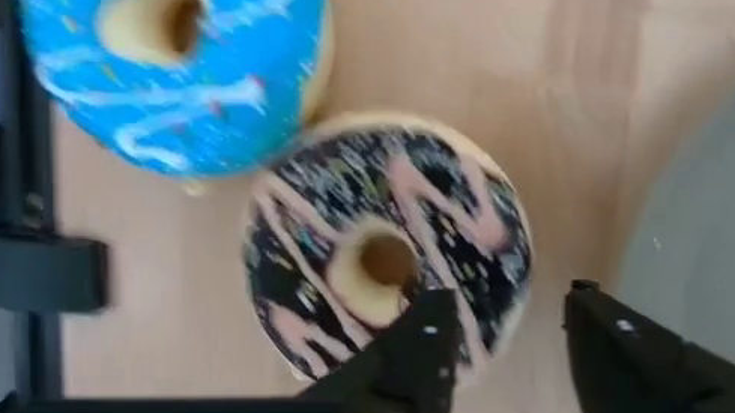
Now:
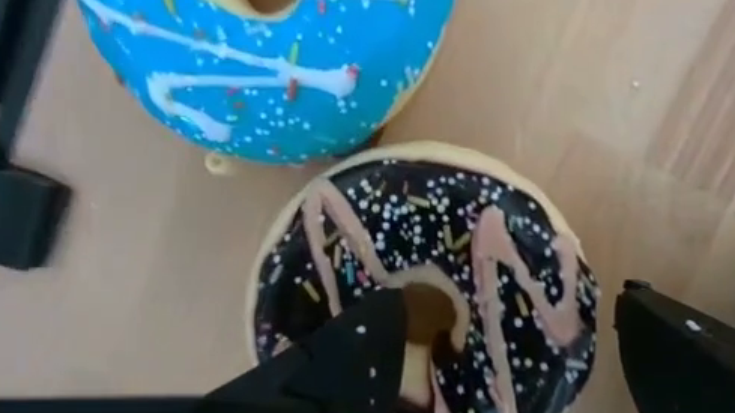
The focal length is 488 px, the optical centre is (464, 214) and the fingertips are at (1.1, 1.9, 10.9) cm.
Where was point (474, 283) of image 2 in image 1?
[403, 216]
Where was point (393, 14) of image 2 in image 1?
[274, 24]
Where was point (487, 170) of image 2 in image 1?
[387, 122]
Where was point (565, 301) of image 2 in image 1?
[483, 210]
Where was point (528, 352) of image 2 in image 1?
[466, 263]
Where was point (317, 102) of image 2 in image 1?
[244, 115]
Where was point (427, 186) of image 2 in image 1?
[342, 151]
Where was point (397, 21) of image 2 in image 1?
[280, 29]
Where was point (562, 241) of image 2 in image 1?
[465, 160]
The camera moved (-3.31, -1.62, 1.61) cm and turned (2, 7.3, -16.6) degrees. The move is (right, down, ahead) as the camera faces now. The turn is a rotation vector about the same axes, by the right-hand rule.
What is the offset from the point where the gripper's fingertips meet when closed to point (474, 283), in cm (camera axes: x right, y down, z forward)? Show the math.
Same point in image 1: (403, 216)
Lens distortion: small
Corrected for the turn = (403, 216) rotated by (-2, -7.3, 16.6) degrees = (339, 206)
Disparity in x = 339 - 474 = -135 px
Pixels from centre = 339 - 464 = -125 px
Depth = (focal length · move right - pixels from centre · move ahead) / disparity = (488 · (-3.31) - (-125) · 1.61) / (-135) = (-1615.28 - (-201.25)) / (-135) = -1414.03 / (-135) = 10.5 cm
Right of the camera = (x - centre x) · depth / focal length = (474 - 464) · 10.5 / 488 = 0.2 cm
Down from the camera = (y - centre y) · depth / focal length = (283 - 214) · 10.5 / 488 = 1.5 cm
From the fingertips = (right, down, depth) - fingertips = (0.2, 1.5, 10.5) - (1.1, 1.9, 10.9) = (-0.9, -0.4, -0.4) cm
If I closed now, would that point be between the fingertips? yes
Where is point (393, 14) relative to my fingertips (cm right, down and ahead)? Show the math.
Same point in image 1: (274, 24)
Lens distortion: small
Corrected for the turn = (274, 24) rotated by (-2, -7.3, 16.6) degrees = (267, -23)
Disparity in x = 267 - 393 = -126 px
Pixels from centre = 267 - 464 = -197 px
Depth = (focal length · move right - pixels from centre · move ahead) / disparity = (488 · (-3.31) - (-197) · 1.61) / (-126) = (-1615.28 - (-317.17)) / (-126) = -1298.11 / (-126) = 10.3 cm
Right of the camera = (x - centre x) · depth / focal length = (393 - 464) · 10.3 / 488 = -1.5 cm
Down from the camera = (y - centre y) · depth / focal length = (14 - 214) · 10.3 / 488 = -4.2 cm
From the fingertips = (right, down, depth) - fingertips = (-1.5, -4.2, 10.3) - (1.1, 1.9, 10.9) = (-2.6, -6.1, -0.6) cm
If I closed now, would that point be between the fingertips? no
